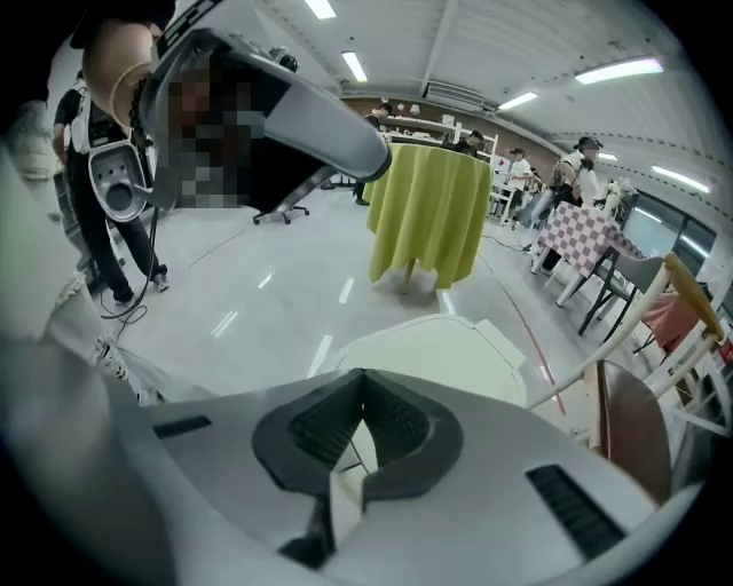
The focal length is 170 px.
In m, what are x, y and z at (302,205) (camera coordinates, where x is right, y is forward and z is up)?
(-0.969, 2.514, 1.290)

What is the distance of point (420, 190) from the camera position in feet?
2.051

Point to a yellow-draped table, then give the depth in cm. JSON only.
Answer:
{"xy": [431, 218], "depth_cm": 67.0}

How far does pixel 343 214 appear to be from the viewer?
2.146 m

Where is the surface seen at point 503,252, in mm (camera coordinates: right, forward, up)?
(1600, 1640, 390)

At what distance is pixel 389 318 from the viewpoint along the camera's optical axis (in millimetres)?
814

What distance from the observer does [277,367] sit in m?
0.585

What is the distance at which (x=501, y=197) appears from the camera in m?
2.592

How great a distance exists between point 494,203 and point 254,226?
15.272 feet

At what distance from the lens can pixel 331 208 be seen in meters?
2.380

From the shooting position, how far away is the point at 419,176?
0.598m

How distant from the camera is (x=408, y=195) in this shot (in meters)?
0.672

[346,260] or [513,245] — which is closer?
[346,260]

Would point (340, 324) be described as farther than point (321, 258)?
No

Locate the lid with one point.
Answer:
(441, 350)

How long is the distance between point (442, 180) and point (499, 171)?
4.404 meters

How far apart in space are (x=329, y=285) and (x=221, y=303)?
0.633 metres

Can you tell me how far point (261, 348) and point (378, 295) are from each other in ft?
2.057

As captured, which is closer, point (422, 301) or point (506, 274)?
point (422, 301)
